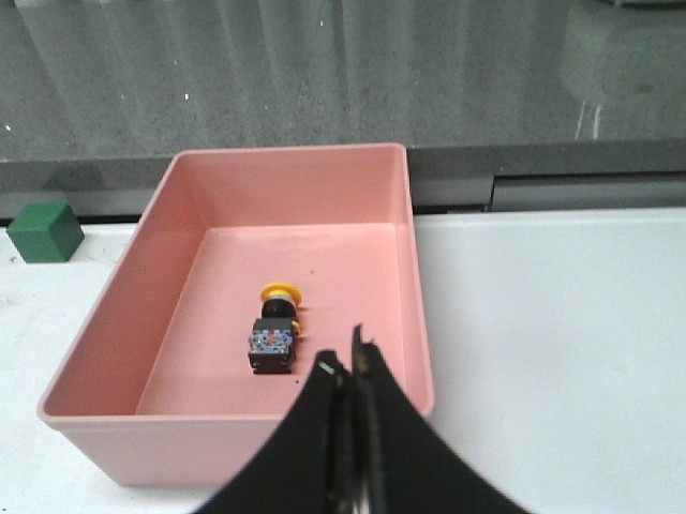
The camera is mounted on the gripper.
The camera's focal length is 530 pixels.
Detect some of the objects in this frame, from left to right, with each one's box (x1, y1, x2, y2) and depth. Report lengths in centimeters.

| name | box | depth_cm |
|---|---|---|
| green block | [6, 202, 85, 263] | 55.6 |
| pink plastic bin | [39, 143, 433, 484] | 45.0 |
| black toy with yellow top | [249, 283, 302, 374] | 44.1 |

